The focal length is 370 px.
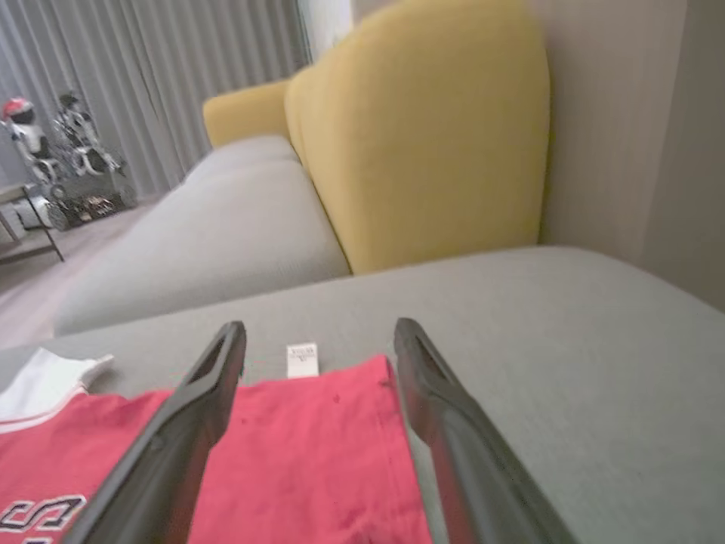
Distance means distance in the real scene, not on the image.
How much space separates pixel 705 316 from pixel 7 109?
13.666 ft

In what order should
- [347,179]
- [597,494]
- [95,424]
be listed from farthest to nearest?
[347,179]
[95,424]
[597,494]

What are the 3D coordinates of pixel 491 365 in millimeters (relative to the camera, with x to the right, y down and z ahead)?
(101, 74, 302)

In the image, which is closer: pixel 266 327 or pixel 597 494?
pixel 597 494

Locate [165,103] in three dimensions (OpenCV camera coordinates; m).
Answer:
(-1.742, -1.499, 3.214)

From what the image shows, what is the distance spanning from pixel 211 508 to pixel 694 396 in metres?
0.321

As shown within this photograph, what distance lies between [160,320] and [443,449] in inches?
18.40

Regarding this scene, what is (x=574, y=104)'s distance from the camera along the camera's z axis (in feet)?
1.841

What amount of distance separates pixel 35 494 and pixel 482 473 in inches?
12.71

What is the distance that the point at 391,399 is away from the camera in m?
0.258

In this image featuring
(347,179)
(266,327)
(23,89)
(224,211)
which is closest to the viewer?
(266,327)

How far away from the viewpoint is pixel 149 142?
3291 millimetres

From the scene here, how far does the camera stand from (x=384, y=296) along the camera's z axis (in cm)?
42.1

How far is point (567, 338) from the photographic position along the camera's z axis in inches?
12.76

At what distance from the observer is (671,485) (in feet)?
0.684

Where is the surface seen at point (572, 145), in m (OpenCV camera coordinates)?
(0.295, -0.177, 0.576)

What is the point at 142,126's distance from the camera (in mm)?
3232

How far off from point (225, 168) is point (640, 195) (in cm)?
148.9

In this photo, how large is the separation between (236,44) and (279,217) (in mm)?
3113

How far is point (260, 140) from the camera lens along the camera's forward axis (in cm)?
245.6

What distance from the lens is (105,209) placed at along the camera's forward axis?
2.870m

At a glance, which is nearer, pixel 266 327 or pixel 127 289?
pixel 266 327

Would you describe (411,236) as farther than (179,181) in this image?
No
